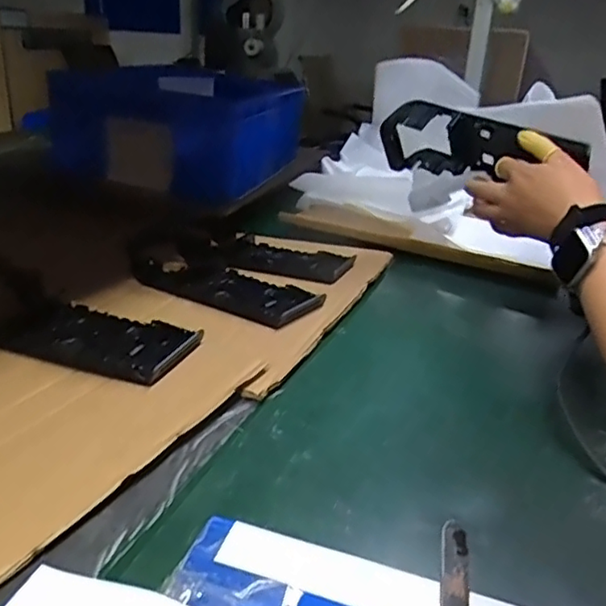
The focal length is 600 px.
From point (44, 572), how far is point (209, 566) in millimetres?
81

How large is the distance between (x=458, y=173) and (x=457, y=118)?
0.066 metres

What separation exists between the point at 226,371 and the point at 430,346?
23.3cm

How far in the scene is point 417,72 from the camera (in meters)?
1.006

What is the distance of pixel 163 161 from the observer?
87.5cm

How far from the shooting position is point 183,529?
0.329 m

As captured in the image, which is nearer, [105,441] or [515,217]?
[105,441]

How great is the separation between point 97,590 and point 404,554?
0.516 ft

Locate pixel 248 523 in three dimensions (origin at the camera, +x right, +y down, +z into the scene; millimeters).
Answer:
(-30, 121, 331)

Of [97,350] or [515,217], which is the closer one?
[97,350]

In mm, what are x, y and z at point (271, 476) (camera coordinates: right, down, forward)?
(-19, 108, 375)

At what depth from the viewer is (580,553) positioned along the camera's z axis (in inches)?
13.84

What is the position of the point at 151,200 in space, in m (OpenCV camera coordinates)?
(-0.201, -0.136, 0.797)

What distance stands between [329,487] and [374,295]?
34.0cm

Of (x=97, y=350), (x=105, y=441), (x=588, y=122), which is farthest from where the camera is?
(x=588, y=122)

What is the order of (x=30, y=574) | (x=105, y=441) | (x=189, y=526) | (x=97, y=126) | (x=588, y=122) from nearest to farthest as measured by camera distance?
(x=30, y=574) → (x=189, y=526) → (x=105, y=441) → (x=588, y=122) → (x=97, y=126)

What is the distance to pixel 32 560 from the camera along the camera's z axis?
0.296 metres

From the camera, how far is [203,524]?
33.1 cm

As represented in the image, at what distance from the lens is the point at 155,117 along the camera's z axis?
2.788ft

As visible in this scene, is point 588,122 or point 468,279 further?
point 468,279

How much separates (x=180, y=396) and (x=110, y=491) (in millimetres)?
104

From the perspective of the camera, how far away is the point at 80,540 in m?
0.318

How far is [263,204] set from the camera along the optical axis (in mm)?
925
